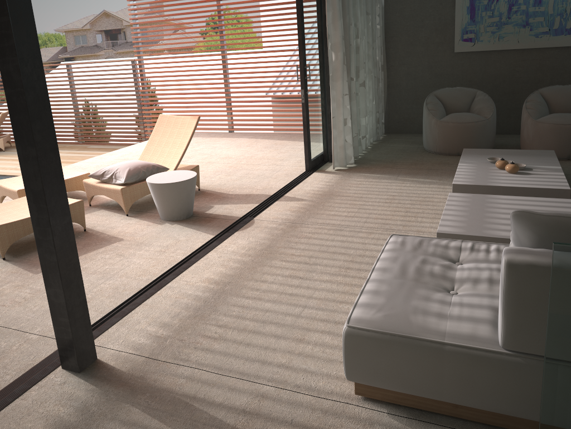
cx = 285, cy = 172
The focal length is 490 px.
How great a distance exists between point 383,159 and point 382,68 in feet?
6.42

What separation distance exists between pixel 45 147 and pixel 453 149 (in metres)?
5.16

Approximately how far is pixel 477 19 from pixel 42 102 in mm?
6491

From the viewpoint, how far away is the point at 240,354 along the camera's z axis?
2519 mm

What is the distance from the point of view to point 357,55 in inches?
250

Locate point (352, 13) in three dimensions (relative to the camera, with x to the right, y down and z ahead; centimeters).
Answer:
(80, -192, 594)

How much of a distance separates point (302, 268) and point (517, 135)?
17.0ft

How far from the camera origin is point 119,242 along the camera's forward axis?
4199mm

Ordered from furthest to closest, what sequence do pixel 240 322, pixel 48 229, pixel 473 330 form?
pixel 240 322 → pixel 48 229 → pixel 473 330

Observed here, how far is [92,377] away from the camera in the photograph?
2.42 meters

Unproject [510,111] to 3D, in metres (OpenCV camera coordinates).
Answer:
(3.30, -0.90, 7.24)

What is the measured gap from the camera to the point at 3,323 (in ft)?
9.88

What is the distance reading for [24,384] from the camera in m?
2.39

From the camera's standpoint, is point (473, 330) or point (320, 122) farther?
point (320, 122)

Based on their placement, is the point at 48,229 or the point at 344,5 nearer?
the point at 48,229

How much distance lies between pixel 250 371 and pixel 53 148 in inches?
54.9

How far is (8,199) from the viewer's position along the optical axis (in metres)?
5.75

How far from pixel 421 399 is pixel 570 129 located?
4.69 metres

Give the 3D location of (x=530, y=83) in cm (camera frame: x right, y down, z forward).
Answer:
(350, -128, 705)

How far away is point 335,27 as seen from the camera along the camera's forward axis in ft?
18.4

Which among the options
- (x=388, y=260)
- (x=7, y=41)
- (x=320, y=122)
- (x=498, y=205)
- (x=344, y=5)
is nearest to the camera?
(x=7, y=41)

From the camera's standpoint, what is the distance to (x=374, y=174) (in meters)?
5.67

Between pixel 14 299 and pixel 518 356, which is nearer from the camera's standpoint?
pixel 518 356
